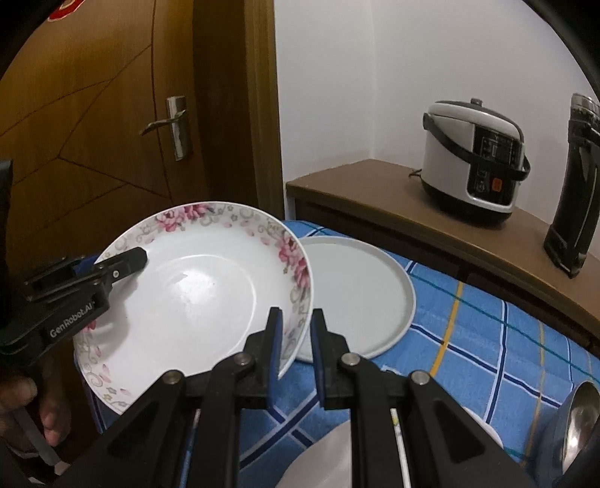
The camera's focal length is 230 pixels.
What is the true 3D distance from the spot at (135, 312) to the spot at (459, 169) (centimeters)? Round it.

44 centimeters.

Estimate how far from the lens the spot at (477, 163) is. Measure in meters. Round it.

0.24 meters.

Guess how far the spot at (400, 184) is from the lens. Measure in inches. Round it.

18 inches.

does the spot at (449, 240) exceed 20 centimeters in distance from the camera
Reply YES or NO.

YES.

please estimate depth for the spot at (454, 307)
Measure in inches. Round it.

9 inches.

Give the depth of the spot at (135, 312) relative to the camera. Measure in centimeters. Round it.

14 centimeters.

